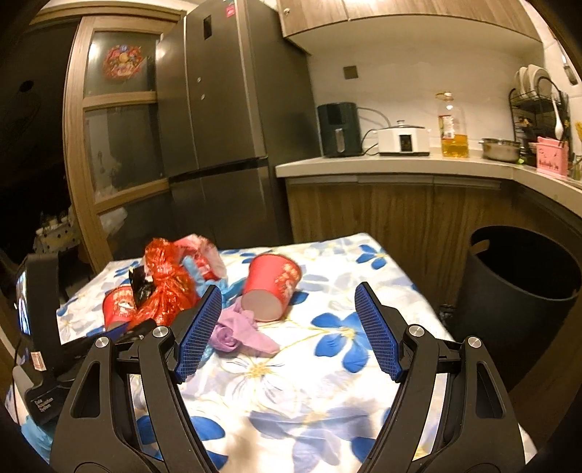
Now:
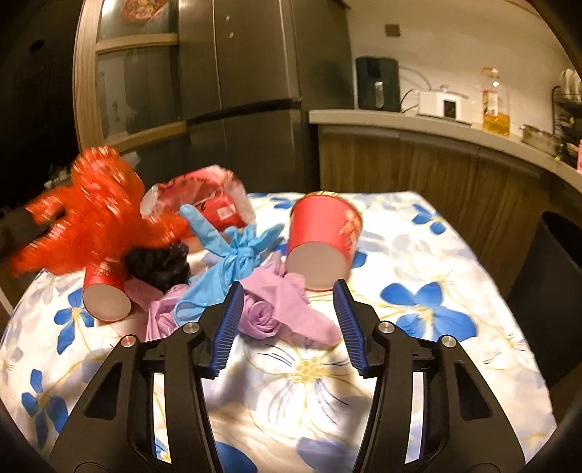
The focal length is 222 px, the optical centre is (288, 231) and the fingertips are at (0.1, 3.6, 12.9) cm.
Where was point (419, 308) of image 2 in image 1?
[343, 329]
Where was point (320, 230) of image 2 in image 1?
[262, 281]
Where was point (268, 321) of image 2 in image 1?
[231, 340]
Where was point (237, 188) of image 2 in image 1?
[211, 250]
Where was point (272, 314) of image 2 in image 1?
[232, 335]
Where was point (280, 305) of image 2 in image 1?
[236, 329]
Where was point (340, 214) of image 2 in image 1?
[279, 268]
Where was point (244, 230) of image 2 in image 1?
[218, 283]
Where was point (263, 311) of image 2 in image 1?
[227, 334]
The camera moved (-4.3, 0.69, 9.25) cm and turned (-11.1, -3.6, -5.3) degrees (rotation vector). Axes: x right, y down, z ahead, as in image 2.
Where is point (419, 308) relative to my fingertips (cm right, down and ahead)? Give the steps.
Match in image 1: (343, 329)
Lens distortion: too large to triangulate
Depth by eye ~ 16.3 cm
Right of the camera ~ 11.7 cm
Down from the camera ~ 6.8 cm
From the fingertips = (right, down, depth) - fingertips = (11.7, 6.8, 16.3) - (0.1, 3.6, 12.9) = (11.6, 3.2, 3.4) cm
Is that point where the fingertips would close? no
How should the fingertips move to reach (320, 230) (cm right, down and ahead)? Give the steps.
Match in image 1: (262, 281)
Lens distortion: small
Corrected for the turn = (262, 281) rotated by (11.1, 3.6, 5.3) degrees = (274, 235)
Parallax in x = 274 - 320 = -46 px
Pixels from centre = 274 - 288 = -14 px
Depth = (focal length * move right - pixels from centre * move ahead) / parallax = (222 * (-4.3) - (-14) * 9.25) / (-46) = (-954.6 - (-129.5)) / (-46) = -825.1 / (-46) = 17.9 cm
Right of the camera = (x - centre x) * depth / focal length = (320 - 288) * 17.9 / 222 = 2.6 cm
Down from the camera = (y - centre y) * depth / focal length = (230 - 231) * 17.9 / 222 = -0.1 cm
From the fingertips = (right, down, depth) - fingertips = (2.6, -0.1, 17.9) - (0.1, 3.6, 12.9) = (2.5, -3.7, 5.0) cm
Is that point where the fingertips would close? no
